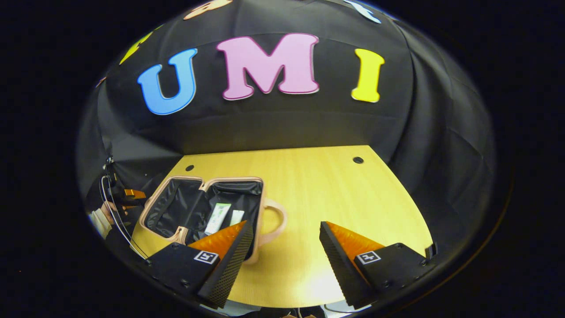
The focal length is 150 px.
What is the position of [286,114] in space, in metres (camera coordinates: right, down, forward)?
(0.013, -0.224, 0.543)

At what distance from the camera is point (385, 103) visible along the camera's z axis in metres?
0.499

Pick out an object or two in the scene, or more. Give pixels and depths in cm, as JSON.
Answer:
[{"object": "light wooden table", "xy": [309, 185], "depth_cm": 52.1}]

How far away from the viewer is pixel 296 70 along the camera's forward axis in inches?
15.79

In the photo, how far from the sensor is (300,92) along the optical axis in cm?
47.1

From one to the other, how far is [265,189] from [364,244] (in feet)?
1.210

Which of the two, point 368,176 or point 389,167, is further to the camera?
point 389,167

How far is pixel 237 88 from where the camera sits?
1.410ft

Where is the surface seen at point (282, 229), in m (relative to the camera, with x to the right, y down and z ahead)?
(-0.001, 0.218, 0.365)

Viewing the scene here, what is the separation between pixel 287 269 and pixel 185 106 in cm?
72.8

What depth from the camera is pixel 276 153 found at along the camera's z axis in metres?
0.715

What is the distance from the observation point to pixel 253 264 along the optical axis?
0.893ft

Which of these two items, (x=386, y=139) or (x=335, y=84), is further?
(x=386, y=139)

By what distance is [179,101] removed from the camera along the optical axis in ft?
1.336

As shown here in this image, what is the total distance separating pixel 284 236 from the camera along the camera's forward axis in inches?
13.74

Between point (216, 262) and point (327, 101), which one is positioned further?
point (327, 101)

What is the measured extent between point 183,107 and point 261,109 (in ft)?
1.121

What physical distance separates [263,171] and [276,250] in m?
0.377
